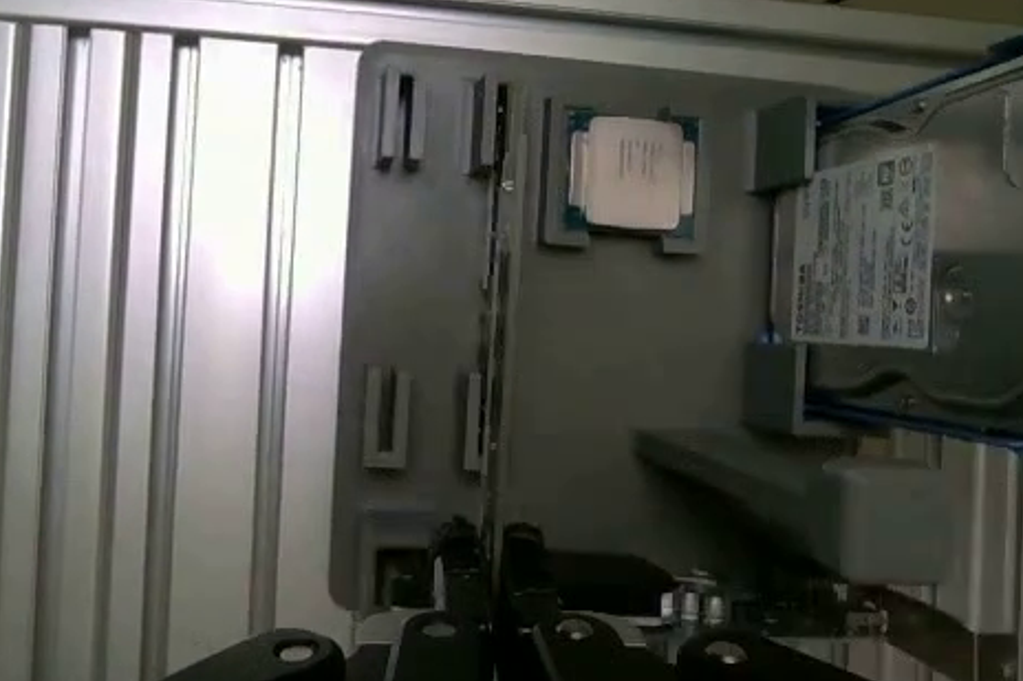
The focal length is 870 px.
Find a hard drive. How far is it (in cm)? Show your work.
Pixel: (942, 276)
Edge pixels: (942, 80), (948, 431)
Apparent span = sqrt((948 - 942)**2 + (431 - 80)**2) = 351 px
True span ~ 10.4 cm
Depth = focal length * true span / apparent span = 870 * 10.4 / 351 = 25.8 cm
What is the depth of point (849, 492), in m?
0.208
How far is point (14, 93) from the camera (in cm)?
31.9
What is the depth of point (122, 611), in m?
0.322
